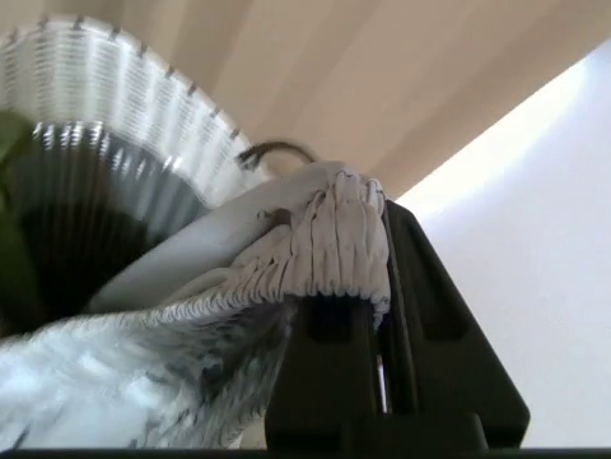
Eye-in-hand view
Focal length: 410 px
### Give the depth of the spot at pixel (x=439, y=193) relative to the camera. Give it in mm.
821mm or so.

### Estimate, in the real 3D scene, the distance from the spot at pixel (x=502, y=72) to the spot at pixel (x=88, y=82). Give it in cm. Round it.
~63cm

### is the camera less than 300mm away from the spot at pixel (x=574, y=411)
no

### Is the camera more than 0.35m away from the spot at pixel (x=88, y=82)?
yes

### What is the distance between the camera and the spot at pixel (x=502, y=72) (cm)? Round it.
I'd estimate 69cm.

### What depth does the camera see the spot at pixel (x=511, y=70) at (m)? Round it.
0.69m, roughly.

